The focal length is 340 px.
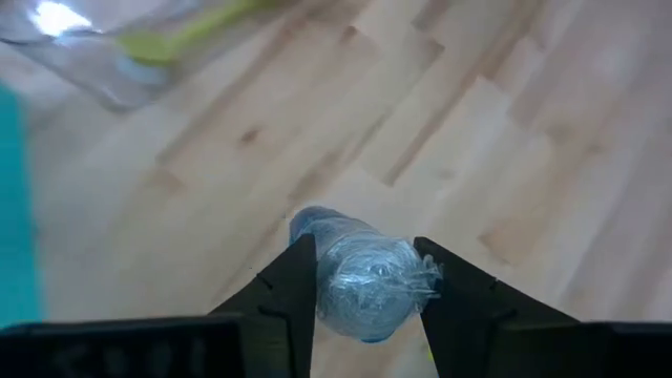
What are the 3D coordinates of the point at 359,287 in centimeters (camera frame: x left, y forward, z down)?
(-0.6, 10.6, 3.0)

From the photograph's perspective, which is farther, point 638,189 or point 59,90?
point 638,189

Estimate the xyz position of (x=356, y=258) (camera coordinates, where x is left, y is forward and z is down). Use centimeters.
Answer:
(-0.6, 11.3, 2.3)

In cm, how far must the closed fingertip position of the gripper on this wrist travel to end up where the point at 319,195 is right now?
21.7

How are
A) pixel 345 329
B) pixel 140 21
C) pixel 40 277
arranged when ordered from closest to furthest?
1. pixel 345 329
2. pixel 40 277
3. pixel 140 21

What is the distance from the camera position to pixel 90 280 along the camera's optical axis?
10.93 inches

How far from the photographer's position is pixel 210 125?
32.3 cm

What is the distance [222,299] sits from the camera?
0.290m

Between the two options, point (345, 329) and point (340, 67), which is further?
point (340, 67)

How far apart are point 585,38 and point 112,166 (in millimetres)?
554

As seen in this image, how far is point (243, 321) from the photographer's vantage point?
1.61 inches

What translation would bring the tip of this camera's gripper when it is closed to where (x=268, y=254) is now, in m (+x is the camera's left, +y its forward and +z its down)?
(0.073, 0.195, 0.038)

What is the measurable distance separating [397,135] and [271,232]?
15.9 centimetres

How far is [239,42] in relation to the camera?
34.8 cm

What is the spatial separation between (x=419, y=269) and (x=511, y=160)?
0.322 meters

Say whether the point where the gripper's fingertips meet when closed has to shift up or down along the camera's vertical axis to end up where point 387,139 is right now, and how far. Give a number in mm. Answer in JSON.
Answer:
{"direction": "up", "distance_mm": 72}

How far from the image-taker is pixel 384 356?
0.299 m

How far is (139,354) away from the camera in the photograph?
0.118 ft

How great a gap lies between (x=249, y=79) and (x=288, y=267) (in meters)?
0.301

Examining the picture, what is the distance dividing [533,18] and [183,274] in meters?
0.489

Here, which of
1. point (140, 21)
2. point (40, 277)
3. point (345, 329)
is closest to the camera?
point (345, 329)

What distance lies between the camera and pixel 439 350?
3.31 inches

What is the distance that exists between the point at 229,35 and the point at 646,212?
489mm

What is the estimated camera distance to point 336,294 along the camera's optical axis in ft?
0.354

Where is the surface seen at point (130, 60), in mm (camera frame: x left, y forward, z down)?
(182, 294, -114)

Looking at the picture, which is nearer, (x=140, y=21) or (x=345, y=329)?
(x=345, y=329)

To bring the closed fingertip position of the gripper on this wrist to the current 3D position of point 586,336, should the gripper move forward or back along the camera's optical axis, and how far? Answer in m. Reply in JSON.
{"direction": "back", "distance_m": 0.068}
